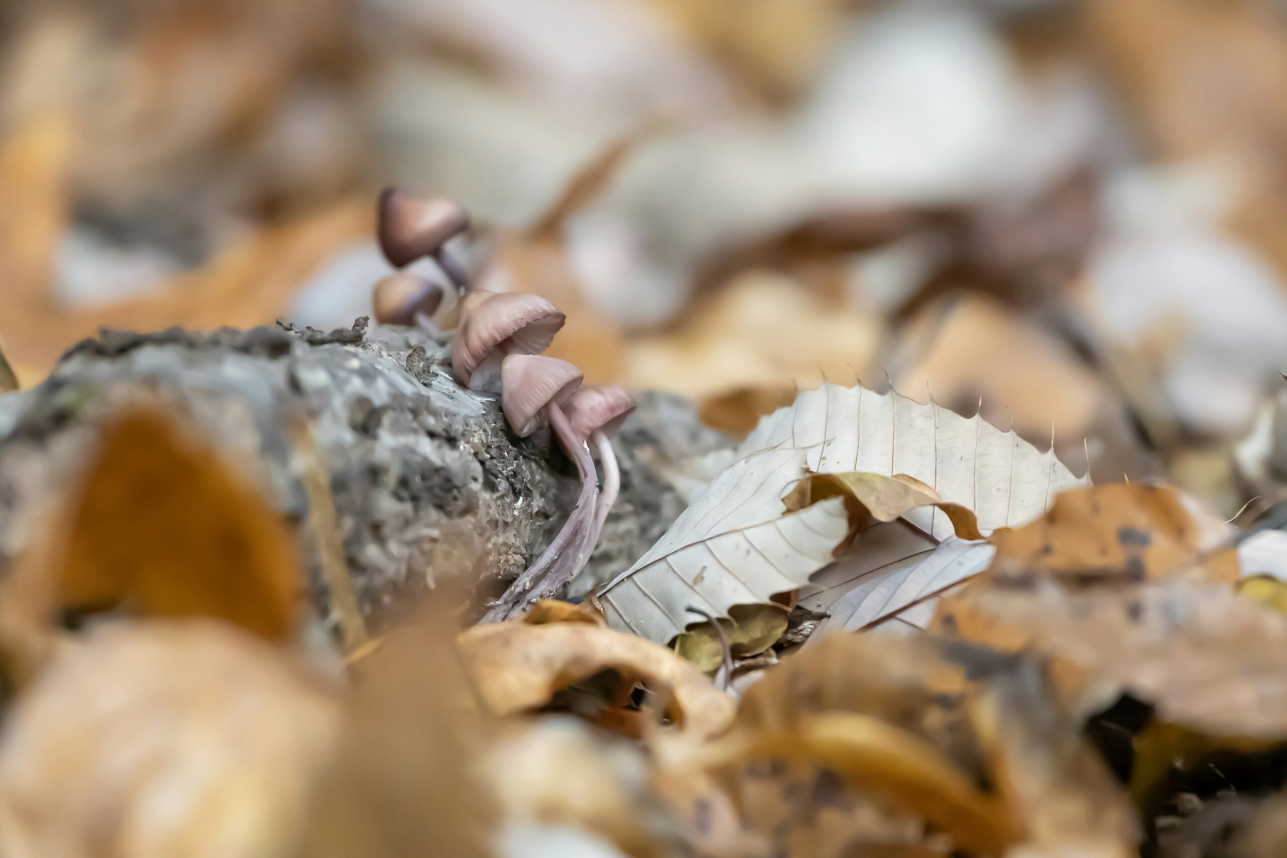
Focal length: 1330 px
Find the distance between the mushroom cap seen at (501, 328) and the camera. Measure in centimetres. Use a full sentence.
Relative to the camera, the mushroom cap seen at (501, 328) sits at a depth of 21.7 centimeters.
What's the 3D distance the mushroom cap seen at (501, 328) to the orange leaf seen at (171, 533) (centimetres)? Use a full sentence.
The Euclidean distance from the mushroom cap seen at (501, 328) to the orange leaf seen at (171, 533) measures 7.2 centimeters.
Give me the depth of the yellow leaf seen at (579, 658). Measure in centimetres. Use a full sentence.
Looking through the camera, the yellow leaf seen at (579, 658) is about 17.0 centimeters away.
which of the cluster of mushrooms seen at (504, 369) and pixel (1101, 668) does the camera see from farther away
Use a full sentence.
From the camera's viewpoint, the farther of the cluster of mushrooms seen at (504, 369) and pixel (1101, 668) is the cluster of mushrooms seen at (504, 369).
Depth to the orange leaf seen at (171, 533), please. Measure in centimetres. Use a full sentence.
The scene depth at the orange leaf seen at (171, 533) is 16.0 centimeters.
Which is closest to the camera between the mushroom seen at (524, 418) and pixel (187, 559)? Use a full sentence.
In the depth comparison of the mushroom seen at (524, 418) and pixel (187, 559), the closer one is pixel (187, 559).
